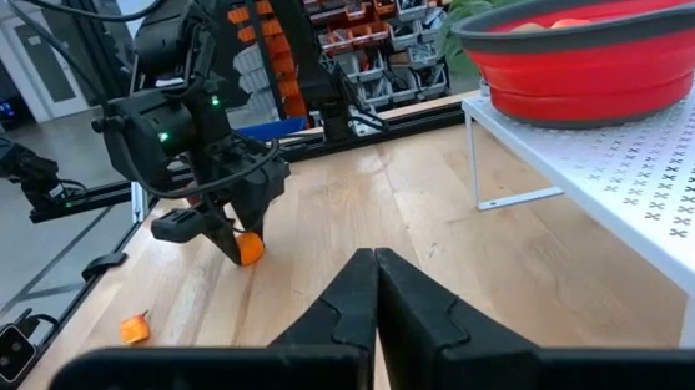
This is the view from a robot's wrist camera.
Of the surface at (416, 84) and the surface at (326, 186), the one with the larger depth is the surface at (416, 84).
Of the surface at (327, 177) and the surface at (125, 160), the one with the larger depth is the surface at (327, 177).
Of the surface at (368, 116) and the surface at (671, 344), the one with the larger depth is the surface at (368, 116).
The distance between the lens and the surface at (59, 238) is 283.1cm.
